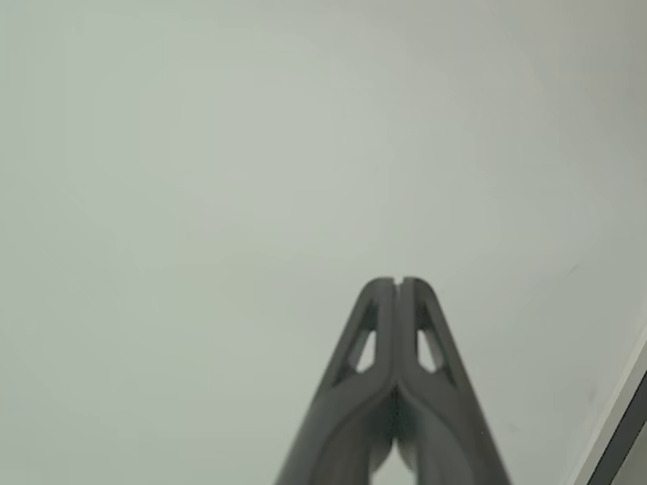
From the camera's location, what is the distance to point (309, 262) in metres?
0.709

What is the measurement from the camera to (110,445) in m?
0.879

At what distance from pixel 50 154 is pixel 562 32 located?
0.550 metres

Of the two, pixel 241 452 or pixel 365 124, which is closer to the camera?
pixel 365 124

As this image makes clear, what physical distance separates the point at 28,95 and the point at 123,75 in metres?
0.103

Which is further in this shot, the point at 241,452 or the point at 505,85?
the point at 241,452

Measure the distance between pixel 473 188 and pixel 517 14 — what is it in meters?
0.188

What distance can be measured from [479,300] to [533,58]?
0.981 feet

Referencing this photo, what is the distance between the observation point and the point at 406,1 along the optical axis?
1.832ft

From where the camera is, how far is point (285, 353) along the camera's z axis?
0.779m

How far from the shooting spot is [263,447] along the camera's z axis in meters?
0.866

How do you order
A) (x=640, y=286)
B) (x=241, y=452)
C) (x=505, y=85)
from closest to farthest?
(x=505, y=85) → (x=640, y=286) → (x=241, y=452)

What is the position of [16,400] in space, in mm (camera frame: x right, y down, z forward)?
(-416, 217, 844)

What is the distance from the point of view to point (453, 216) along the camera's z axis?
663 mm

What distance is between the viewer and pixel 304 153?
2.110ft

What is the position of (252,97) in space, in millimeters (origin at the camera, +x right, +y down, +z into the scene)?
(-72, -149, 618)

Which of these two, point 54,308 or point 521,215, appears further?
point 54,308

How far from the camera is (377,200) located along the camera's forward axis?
2.174ft

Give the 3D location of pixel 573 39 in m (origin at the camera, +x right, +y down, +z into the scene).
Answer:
(0.250, -0.204, 0.558)

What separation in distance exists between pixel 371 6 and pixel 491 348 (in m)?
0.451

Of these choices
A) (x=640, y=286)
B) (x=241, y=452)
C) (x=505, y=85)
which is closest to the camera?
(x=505, y=85)

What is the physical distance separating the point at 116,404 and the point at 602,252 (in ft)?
2.230

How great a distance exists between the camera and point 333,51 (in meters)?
0.587
